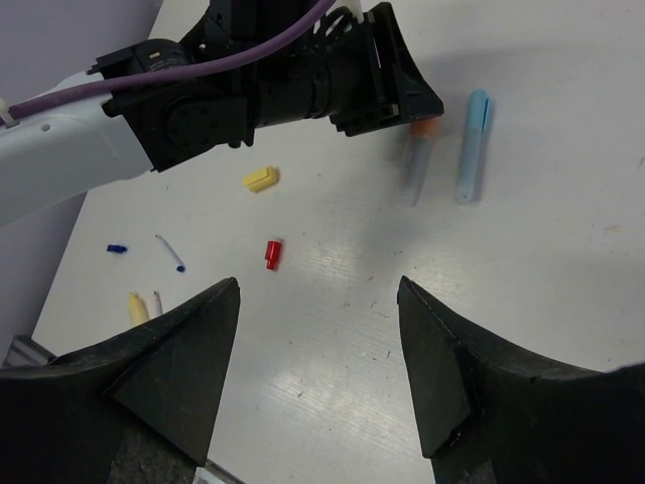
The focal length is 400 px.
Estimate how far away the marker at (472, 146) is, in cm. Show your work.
True size ≈ 11.7 cm
Endpoints: (464, 203), (482, 90)
Apparent size = √((482 − 464)² + (203 − 90)²) = 114 px
Depth = focal length × true size ÷ apparent size = 400 × 11.7 ÷ 114 = 41.1 cm
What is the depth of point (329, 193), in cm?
47.4
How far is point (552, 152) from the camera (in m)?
0.366
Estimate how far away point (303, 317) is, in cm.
44.6
